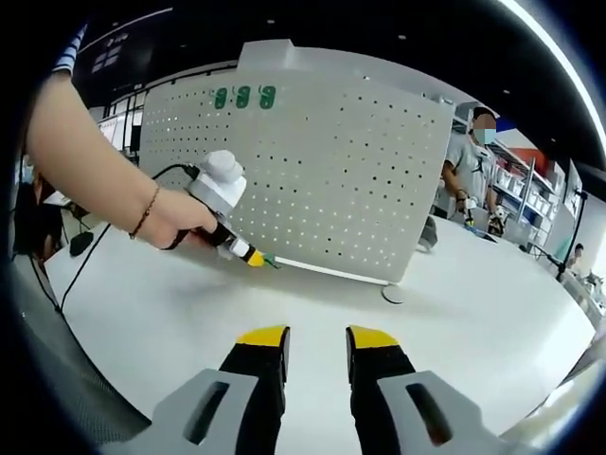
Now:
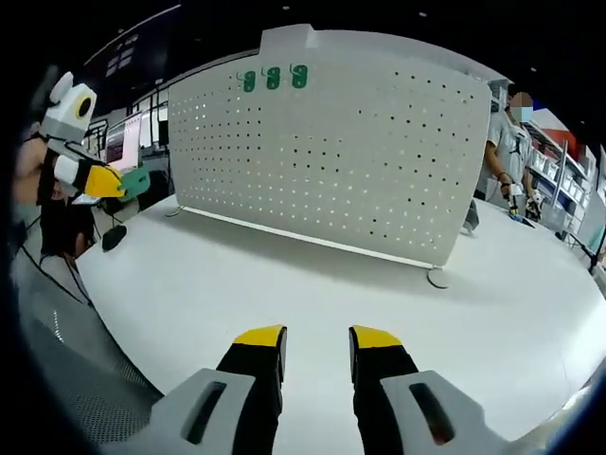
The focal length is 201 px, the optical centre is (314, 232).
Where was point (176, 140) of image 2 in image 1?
[146, 151]
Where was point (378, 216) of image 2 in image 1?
[333, 235]
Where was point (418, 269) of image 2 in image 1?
[373, 286]
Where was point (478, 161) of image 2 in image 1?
[434, 182]
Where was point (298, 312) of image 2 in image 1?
[255, 325]
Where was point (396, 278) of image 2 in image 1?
[351, 294]
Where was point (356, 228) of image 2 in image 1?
[312, 247]
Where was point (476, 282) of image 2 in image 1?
[434, 297]
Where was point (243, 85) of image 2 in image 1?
[214, 102]
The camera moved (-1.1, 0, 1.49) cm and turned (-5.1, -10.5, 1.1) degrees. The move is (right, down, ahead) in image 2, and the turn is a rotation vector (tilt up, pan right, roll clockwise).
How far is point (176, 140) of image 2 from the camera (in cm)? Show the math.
In image 1: (146, 151)
Lens distortion: too large to triangulate
Depth by eye ≈ 39.5 cm
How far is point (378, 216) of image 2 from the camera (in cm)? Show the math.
In image 1: (333, 235)
Lens distortion: small
Without the rotation = (333, 235) rotated by (5.1, 10.5, -1.1) degrees = (371, 216)
Parallax in x = 371 - 378 = -7 px, too small to triangulate
Depth by eye ≈ 34.2 cm
